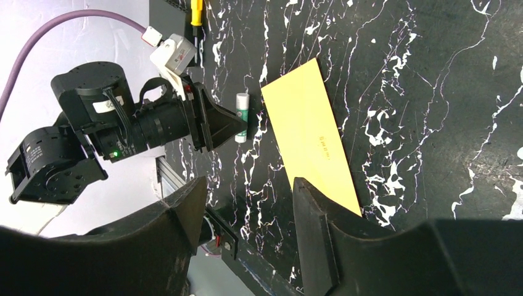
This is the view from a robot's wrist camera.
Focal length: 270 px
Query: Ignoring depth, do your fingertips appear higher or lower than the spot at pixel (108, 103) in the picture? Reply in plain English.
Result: The fingertips are lower in the picture.
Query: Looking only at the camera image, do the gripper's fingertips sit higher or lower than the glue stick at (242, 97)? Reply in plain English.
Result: The gripper's fingertips are lower in the camera image.
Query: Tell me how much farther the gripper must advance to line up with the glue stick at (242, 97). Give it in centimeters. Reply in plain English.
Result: In the gripper's forward direction, the gap from the tips to the glue stick at (242, 97) measures 26.1 cm.
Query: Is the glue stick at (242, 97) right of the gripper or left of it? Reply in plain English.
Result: To line up with the glue stick at (242, 97), the gripper must shift left.
